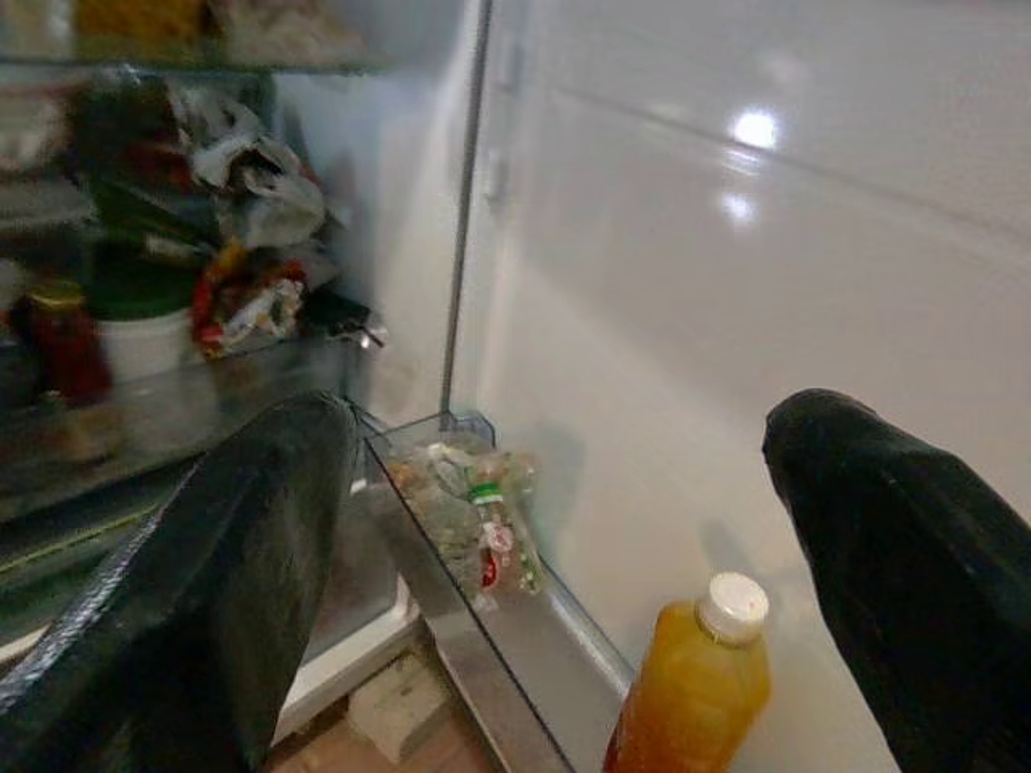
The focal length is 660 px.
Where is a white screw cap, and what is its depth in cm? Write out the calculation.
Location: (735, 604)
Endpoints: (718, 640), (749, 578)
Span in the image = √((749 - 718)² + (640 - 578)²) = 69 px
Physical span ≈ 3.4 cm
Depth = focal length × physical span / span in the image = 660 × 3.4 / 69 = 32.5 cm
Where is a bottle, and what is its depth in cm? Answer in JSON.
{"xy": [699, 691], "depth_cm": 32.2}
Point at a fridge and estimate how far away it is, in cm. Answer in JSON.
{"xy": [638, 221], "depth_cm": 39.2}
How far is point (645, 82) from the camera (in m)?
0.37
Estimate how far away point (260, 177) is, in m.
0.62
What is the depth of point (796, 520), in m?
0.10
